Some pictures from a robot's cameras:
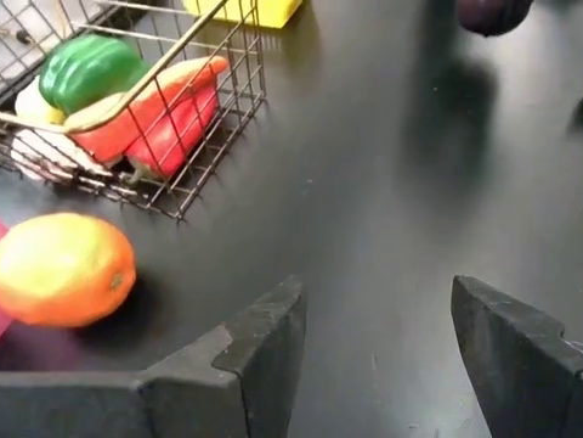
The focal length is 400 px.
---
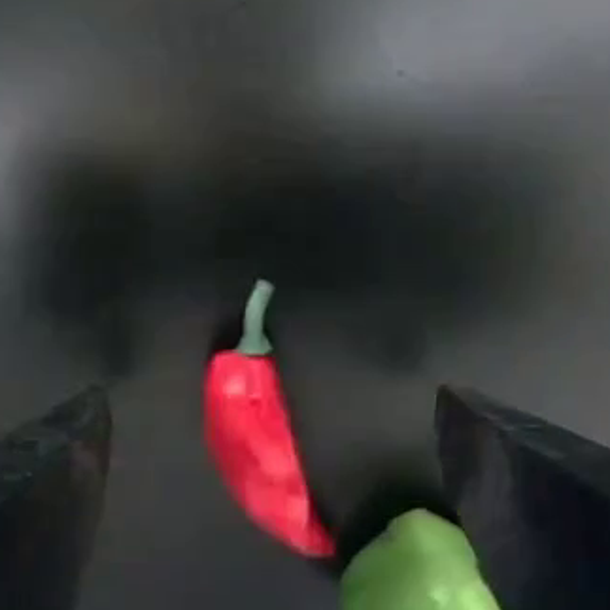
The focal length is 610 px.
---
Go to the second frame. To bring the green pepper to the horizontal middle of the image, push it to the left.
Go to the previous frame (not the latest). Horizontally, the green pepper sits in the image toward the left.
